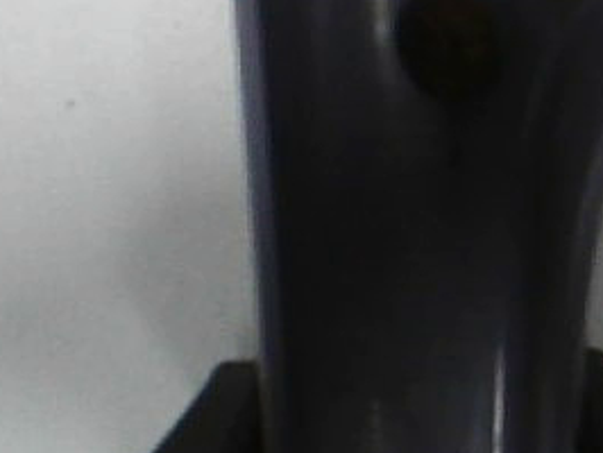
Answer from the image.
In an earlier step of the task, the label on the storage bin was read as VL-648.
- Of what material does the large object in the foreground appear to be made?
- Possibly smooth, glossy plastic.
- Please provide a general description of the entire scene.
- The photo is a blurry close-up dominated by a dark, smooth object with a rounded dark spot near its top. A pale surface is visible behind it, mostly on the left. Dark shapes, possibly parts of the gripper, appear at the lower edges.
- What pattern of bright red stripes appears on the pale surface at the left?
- The pale surface has no bright red stripes; it is a plain greyish white.
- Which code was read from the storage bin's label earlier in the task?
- The code read from the storage bin's label was VL-648.
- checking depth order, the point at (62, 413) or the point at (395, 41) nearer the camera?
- The point at (395, 41)
